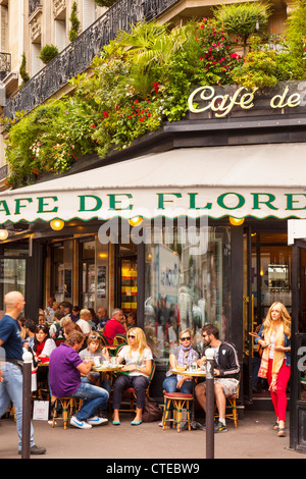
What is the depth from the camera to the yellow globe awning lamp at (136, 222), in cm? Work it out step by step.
Edge pixels: (129, 223), (142, 219)
Real size across the view ≈ 21.4 cm
Apparent size = √((142 − 129)² + (223 − 219)²) = 14 px
Focal length ≈ 720 px
Depth = focal length × real size / apparent size = 720 × 21.4 / 14 = 1100.6 cm
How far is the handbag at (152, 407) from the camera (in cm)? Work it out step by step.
Edge pixels: (149, 396), (149, 422)
Real size across the view ≈ 35.9 cm
Apparent size = 422 − 396 = 26 px
Depth = focal length × real size / apparent size = 720 × 35.9 / 26 = 994.2 cm
